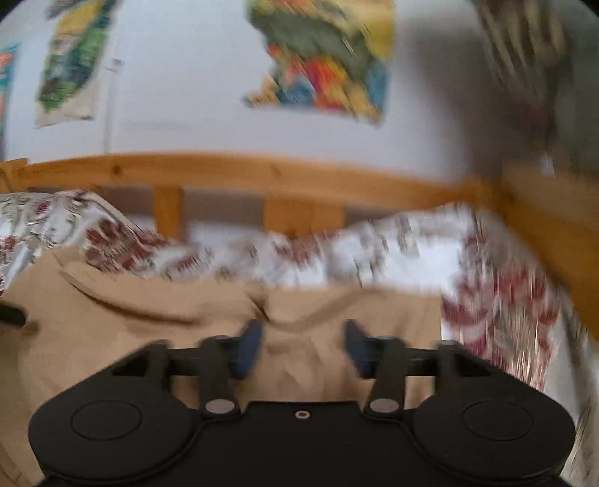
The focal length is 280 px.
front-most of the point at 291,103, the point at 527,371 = The point at 527,371
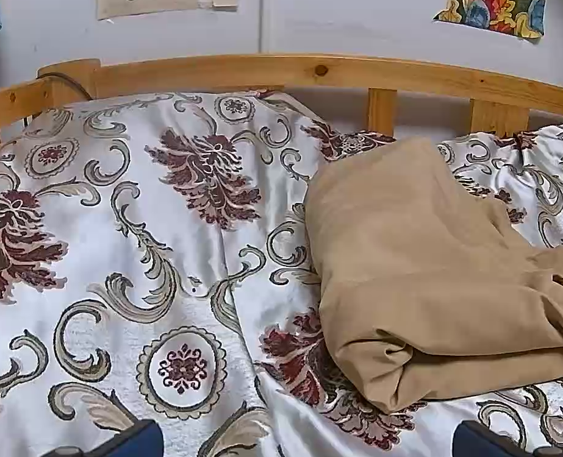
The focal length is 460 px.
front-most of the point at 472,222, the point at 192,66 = The point at 472,222
